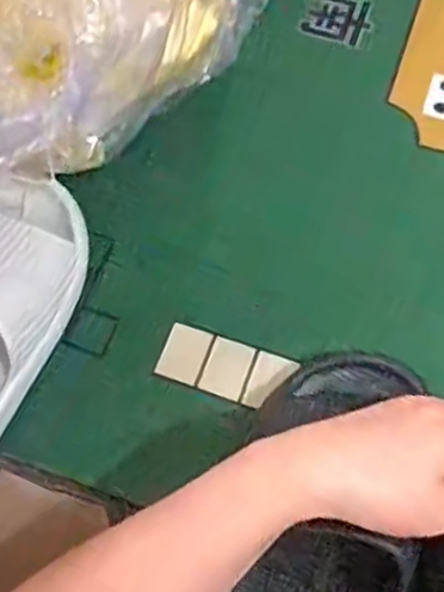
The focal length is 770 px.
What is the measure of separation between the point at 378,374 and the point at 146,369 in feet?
0.510

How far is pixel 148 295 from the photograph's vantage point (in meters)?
0.548

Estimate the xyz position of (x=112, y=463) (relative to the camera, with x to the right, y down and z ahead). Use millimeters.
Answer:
(-71, 108, 507)

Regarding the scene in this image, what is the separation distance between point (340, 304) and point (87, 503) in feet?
0.709

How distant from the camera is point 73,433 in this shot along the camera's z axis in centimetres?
51.3

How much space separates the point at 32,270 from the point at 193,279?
0.114 metres

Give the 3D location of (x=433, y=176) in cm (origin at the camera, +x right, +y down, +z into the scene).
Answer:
(16.1, -9.3, 58.3)

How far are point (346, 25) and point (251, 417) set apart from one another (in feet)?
1.177

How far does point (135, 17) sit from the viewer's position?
43.8 centimetres

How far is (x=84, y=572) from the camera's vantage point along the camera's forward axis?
38.2 centimetres

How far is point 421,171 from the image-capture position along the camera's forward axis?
0.585 meters

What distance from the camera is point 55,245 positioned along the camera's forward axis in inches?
21.05

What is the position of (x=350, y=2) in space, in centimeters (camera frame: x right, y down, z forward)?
(11.3, -26.0, 66.5)

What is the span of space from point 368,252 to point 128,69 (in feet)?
0.725

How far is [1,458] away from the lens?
500mm

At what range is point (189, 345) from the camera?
1.737 ft

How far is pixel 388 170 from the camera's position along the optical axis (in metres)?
0.585

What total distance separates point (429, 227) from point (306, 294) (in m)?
0.105
